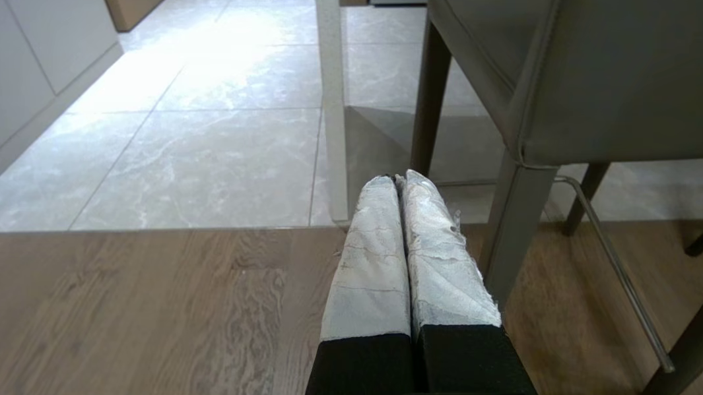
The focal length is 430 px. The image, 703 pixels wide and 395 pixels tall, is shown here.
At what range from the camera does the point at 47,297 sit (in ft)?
3.15

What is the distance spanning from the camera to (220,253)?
3.433 feet

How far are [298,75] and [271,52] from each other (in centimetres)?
29.8

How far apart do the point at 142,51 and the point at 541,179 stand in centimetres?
209.6

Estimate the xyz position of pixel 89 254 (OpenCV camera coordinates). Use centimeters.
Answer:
(-64.4, 14.2, 105.4)

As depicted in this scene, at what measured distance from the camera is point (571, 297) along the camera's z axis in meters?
0.93

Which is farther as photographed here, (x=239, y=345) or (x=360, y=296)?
(x=239, y=345)

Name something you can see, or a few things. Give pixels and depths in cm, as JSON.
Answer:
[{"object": "wooden floor", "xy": [100, 325], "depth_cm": 90.4}, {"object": "dark grey stool", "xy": [595, 68], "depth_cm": 32.2}]

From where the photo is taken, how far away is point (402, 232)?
11.1 centimetres

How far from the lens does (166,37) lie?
2.16 metres

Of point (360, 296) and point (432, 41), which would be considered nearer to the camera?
point (360, 296)

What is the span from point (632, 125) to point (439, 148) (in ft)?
3.33

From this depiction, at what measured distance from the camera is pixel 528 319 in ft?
2.91

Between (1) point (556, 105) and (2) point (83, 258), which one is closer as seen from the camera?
(1) point (556, 105)

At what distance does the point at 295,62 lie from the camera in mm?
1911

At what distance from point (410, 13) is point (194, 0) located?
1.31 meters

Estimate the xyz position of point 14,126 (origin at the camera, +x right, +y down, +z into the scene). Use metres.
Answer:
(-1.067, -0.223, 1.371)

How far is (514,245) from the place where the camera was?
45.8 cm
